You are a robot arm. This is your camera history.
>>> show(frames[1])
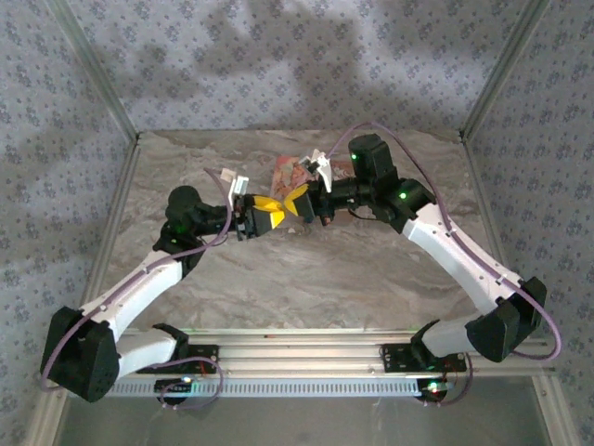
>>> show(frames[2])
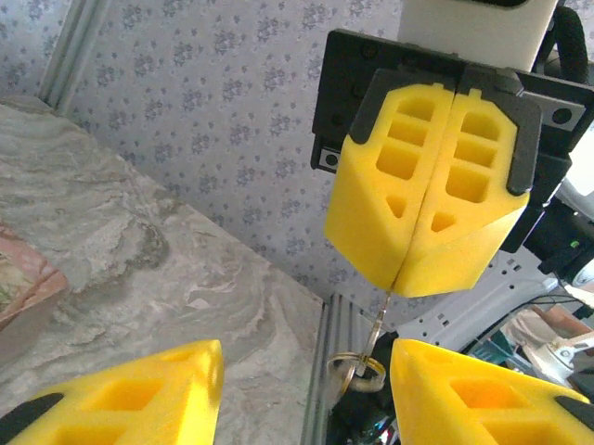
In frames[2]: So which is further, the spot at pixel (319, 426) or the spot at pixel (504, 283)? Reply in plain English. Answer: Seen from the camera, of the spot at pixel (319, 426) and the spot at pixel (504, 283) the further one is the spot at pixel (319, 426).
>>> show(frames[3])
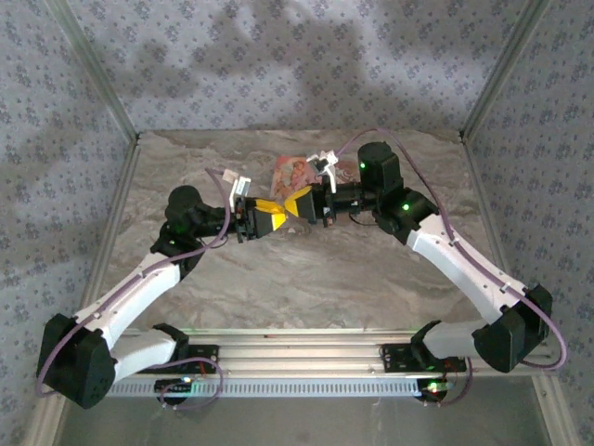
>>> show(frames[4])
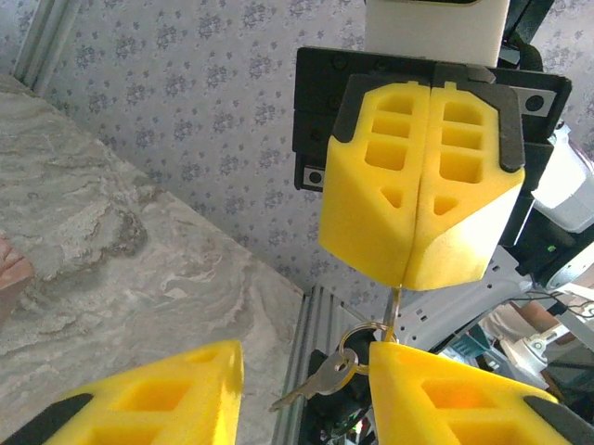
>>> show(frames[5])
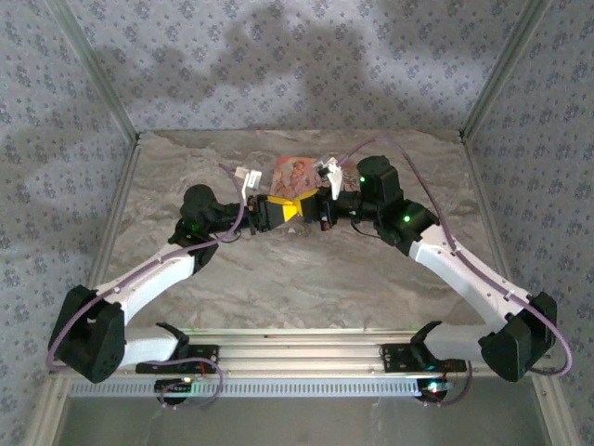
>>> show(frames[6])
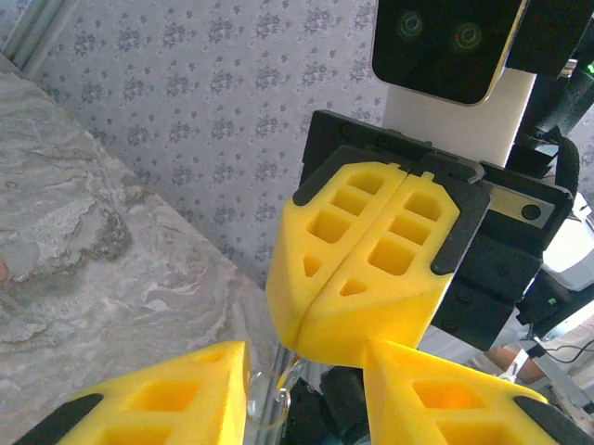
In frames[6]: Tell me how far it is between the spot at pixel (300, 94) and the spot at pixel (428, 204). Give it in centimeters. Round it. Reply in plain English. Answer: The 3D distance between the spot at pixel (300, 94) and the spot at pixel (428, 204) comes to 61 cm.
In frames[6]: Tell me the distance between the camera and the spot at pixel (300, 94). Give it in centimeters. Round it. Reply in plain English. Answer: The photo places the spot at pixel (300, 94) at a depth of 67 cm.
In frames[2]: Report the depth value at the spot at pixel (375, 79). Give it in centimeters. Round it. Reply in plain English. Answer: The spot at pixel (375, 79) is at a depth of 12 cm.
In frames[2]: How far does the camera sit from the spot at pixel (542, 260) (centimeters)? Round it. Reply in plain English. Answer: Looking through the camera, the spot at pixel (542, 260) is about 41 cm away.
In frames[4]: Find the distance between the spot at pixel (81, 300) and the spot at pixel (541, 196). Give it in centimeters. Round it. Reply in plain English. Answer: Taking depth into account, the spot at pixel (81, 300) and the spot at pixel (541, 196) are 50 cm apart.
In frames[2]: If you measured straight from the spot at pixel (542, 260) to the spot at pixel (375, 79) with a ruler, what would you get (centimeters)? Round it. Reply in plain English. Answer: A straight line from the spot at pixel (542, 260) to the spot at pixel (375, 79) would be 40 cm long.
